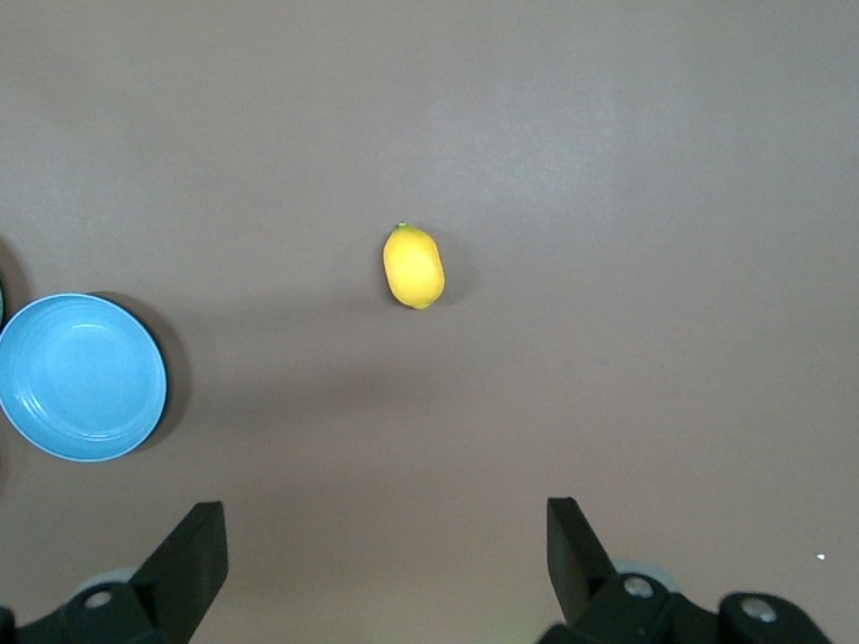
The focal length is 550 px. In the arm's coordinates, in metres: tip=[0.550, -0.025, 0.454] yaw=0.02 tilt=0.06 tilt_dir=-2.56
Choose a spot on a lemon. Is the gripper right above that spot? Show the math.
Lemon: pixel (412, 262)
Going straight down, the gripper lands at: (428, 306)
Error right in the image ~ -0.015 m
Error up in the image ~ 0.047 m
Image right, in the arm's axes = (cos(yaw), sin(yaw)) = (cos(0.02), sin(0.02)) = (1.000, 0.020)
Image up, in the arm's axes = (-sin(yaw), cos(yaw)) = (-0.020, 1.000)
Move = error right * image right + error up * image up = -0.015 * (1.000, 0.020) + 0.047 * (-0.020, 1.000) = (-0.016, 0.047) m
New position = tip + move = (0.550, -0.025) + (-0.016, 0.047) = (0.534, 0.022) m
Length of the move = sqrt((-0.016)**2 + 0.047**2) = 0.050 m
Lined up (within 0.02 m)? 0.050 >= 0.02, so no
